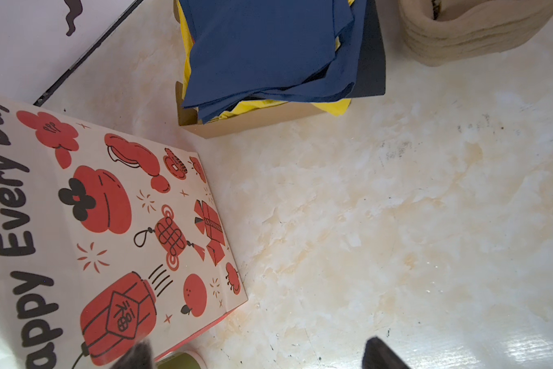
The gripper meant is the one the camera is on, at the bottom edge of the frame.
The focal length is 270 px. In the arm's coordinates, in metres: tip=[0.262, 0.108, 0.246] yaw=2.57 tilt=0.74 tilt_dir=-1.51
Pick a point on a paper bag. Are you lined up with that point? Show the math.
Paper bag: pixel (103, 262)
Going straight down, the gripper lands at: (355, 268)
Offset right in the picture ≈ -0.138 m
Offset up in the picture ≈ 0.020 m
Picture right, in the arm's axes = (cos(yaw), sin(yaw)) = (cos(2.57), sin(2.57)) = (-0.841, 0.541)
Picture up, in the arm's axes = (-sin(yaw), cos(yaw)) = (-0.541, -0.841)
Move = offset right * picture right + offset up * picture up = -0.138 * (-0.841, 0.541) + 0.020 * (-0.541, -0.841) = (0.105, -0.091) m
Goal = tip + move = (0.262, 0.108) + (0.105, -0.091) = (0.367, 0.017) m
Length of the move = sqrt(0.105^2 + (-0.091)^2) = 0.139 m
Lined up (within 0.02 m)? 0.139 >= 0.02, so no
